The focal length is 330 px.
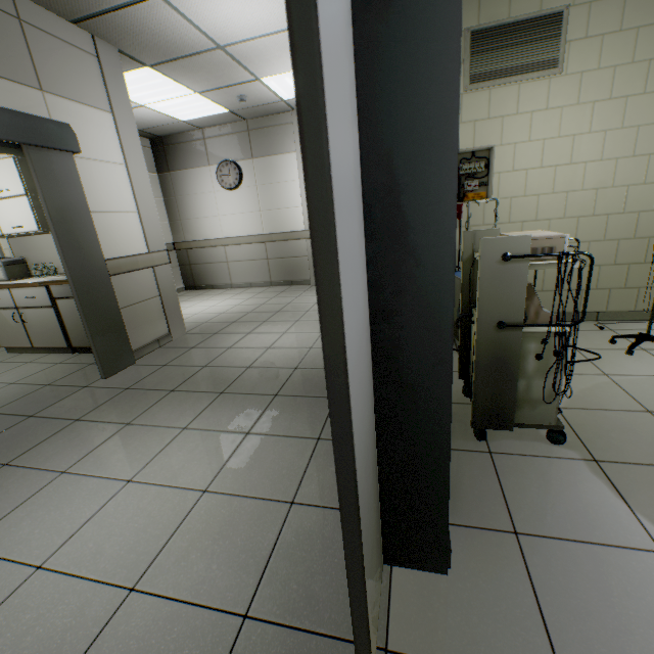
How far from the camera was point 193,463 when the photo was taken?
1.98 m

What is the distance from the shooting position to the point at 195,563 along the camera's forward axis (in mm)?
1382

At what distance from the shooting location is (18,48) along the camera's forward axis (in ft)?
8.79

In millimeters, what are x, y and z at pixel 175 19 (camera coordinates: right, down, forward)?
(-1474, -2982, 3176)

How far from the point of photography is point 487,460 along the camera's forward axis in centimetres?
178

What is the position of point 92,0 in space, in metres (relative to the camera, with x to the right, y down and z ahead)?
(-2.02, -2.81, 2.81)

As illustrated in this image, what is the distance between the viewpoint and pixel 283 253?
23.2ft

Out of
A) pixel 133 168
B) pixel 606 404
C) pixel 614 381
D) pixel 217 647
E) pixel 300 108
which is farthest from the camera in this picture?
pixel 133 168

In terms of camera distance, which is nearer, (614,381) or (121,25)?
(614,381)

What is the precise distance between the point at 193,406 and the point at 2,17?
3.41m

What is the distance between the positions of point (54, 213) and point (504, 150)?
4231 millimetres

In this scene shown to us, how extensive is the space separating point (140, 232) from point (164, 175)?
420 cm

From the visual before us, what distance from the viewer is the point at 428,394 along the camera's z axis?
102 cm

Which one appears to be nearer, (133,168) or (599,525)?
(599,525)

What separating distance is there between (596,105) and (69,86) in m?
4.88

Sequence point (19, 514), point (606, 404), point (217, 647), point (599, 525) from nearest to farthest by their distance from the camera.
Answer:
point (217, 647)
point (599, 525)
point (19, 514)
point (606, 404)

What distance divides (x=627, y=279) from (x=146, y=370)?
16.7 feet

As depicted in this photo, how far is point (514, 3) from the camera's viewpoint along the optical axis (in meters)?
2.89

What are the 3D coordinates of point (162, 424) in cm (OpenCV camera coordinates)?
(-121, 72, 242)

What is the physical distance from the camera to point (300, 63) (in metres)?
0.51

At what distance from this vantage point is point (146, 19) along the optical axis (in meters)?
3.13

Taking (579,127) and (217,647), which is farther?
(579,127)

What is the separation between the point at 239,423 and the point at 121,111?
12.1 feet
